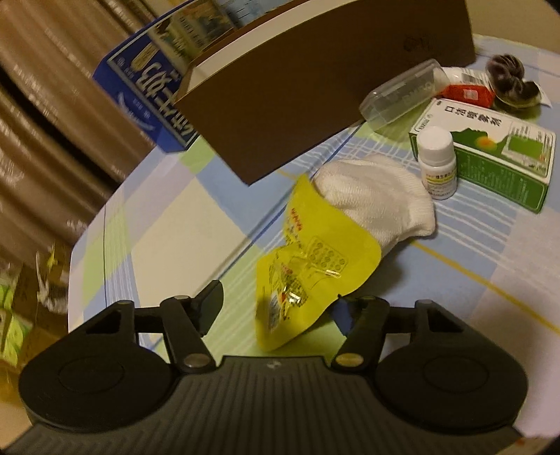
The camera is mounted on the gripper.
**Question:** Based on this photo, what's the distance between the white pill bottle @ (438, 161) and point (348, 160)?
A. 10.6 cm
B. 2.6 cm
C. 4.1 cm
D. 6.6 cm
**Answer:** D. 6.6 cm

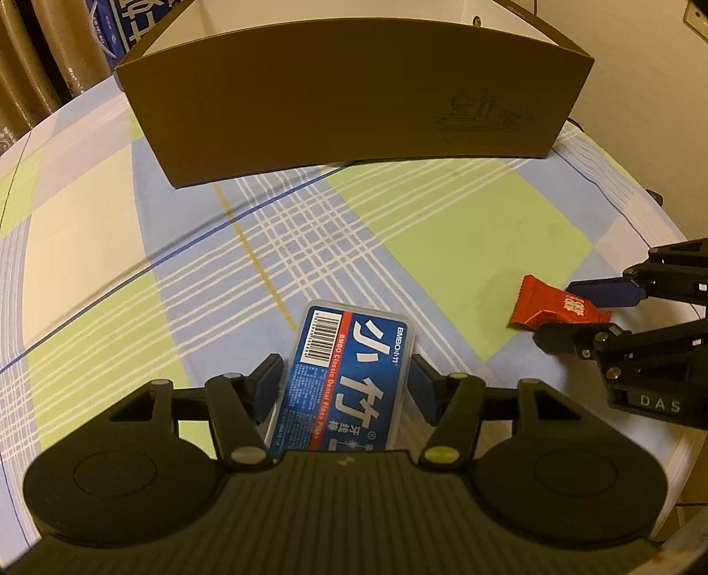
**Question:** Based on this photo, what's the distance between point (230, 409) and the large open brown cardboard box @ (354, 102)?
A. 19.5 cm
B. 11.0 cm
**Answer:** A. 19.5 cm

